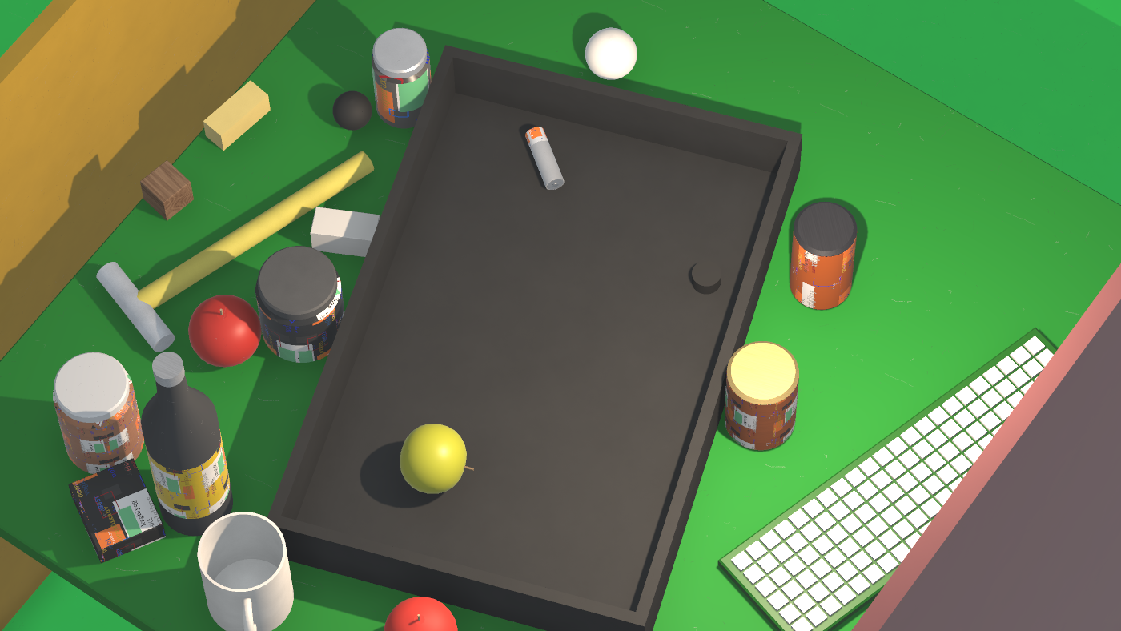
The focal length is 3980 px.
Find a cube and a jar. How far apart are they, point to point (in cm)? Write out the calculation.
Cube: at (166, 190), depth ≈ 425.9 cm
Jar: at (299, 303), depth ≈ 411.2 cm
Difference in the image plane ≈ 19.5 cm
Depth difference = 425.9 - 411.2 = 14.7 cm
Total distance = sqrt(difference in the image plane^2 + depth difference^2) = sqrt(19.5^2 + 14.7^2) = 24.4 cm
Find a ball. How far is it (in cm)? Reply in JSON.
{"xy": [351, 110], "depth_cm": 430.4}
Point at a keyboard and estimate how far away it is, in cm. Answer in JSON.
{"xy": [879, 501], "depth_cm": 409.2}
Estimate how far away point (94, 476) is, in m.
4.10
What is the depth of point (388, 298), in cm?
423.2
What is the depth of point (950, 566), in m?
3.65
